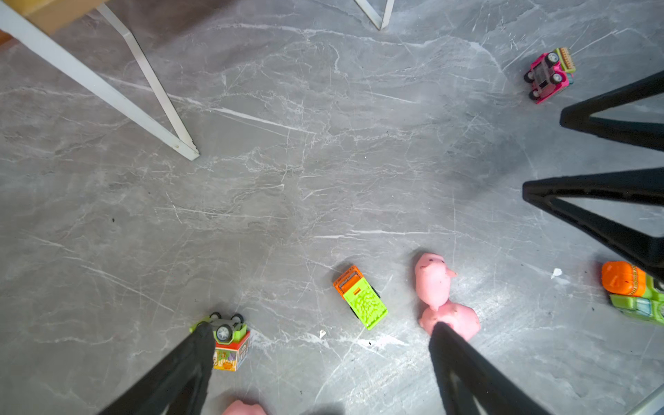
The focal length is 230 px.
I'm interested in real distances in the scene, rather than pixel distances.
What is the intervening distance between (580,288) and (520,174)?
0.12 m

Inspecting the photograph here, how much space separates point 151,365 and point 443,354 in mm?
284

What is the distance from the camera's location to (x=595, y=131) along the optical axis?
0.17 meters

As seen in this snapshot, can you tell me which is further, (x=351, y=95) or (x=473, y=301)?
(x=351, y=95)

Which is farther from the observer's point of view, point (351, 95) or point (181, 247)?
point (351, 95)

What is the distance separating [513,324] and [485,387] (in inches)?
9.08

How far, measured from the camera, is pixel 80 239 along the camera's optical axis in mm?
263

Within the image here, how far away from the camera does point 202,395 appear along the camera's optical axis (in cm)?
8.5

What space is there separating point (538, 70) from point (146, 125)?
16.35 inches

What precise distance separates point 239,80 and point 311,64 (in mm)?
93

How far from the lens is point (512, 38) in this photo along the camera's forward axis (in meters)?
0.29

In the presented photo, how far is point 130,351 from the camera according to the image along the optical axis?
239mm

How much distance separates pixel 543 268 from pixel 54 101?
0.61 m

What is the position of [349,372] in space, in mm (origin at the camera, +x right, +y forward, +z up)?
(25, 229, -156)

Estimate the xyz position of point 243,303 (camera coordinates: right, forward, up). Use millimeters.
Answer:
(-84, 244, -99)

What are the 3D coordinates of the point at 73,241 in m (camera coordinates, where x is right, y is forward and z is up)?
(-0.283, 0.263, -0.041)

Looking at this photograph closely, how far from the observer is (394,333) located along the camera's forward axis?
23.4 cm

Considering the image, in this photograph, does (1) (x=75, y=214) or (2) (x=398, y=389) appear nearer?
(2) (x=398, y=389)

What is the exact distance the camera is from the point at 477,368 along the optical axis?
0.226 ft

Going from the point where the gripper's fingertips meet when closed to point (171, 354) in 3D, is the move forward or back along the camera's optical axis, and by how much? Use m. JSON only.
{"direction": "back", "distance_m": 0.019}

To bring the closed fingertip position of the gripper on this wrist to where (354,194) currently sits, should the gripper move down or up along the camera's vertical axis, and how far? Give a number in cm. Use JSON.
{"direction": "up", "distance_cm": 6.0}

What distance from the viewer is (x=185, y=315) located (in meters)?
0.24

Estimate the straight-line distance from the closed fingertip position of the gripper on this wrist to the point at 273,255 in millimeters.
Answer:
167

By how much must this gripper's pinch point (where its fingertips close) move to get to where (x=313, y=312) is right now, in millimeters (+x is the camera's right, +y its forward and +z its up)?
(-10, 146, -55)

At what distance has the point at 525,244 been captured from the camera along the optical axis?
0.25 meters
